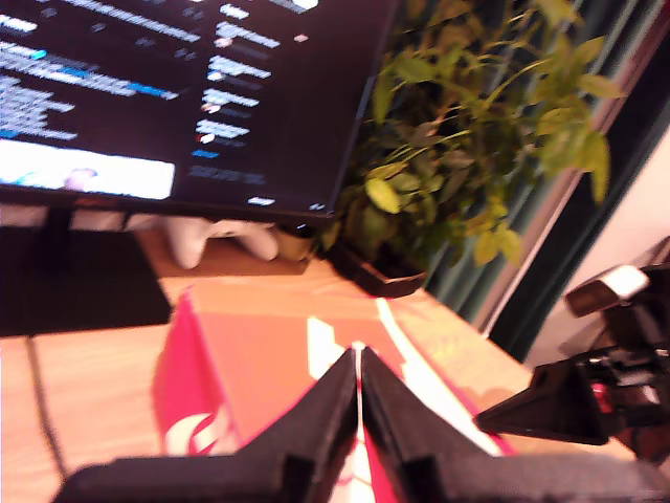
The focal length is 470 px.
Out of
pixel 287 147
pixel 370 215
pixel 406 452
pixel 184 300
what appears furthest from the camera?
pixel 370 215

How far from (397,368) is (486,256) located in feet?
1.491

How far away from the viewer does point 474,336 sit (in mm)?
760

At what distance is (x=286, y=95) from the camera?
47.7cm

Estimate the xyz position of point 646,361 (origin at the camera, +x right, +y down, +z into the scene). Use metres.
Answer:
(0.226, 0.076, 0.360)

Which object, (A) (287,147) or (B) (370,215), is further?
(B) (370,215)

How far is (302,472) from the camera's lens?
0.212ft

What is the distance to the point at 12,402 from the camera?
353 millimetres

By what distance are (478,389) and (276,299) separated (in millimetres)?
352

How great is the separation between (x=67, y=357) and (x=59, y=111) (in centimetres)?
20.4

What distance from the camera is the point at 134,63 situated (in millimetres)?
385

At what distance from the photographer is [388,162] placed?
0.681 metres

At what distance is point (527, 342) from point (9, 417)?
4.263 feet

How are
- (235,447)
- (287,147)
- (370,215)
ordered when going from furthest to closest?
(370,215) > (287,147) > (235,447)

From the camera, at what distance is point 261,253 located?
27.45 inches

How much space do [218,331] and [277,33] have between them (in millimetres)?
280

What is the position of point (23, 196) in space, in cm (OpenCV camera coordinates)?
(-26.5, -5.3, 39.0)

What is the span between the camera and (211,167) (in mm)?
473

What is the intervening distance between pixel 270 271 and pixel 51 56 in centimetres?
38.8

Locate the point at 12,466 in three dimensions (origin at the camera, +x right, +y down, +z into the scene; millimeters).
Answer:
(-222, 137, 314)

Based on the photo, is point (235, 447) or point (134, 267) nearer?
point (235, 447)

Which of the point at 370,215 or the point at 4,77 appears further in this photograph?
the point at 370,215

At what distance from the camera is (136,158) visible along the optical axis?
0.427 metres
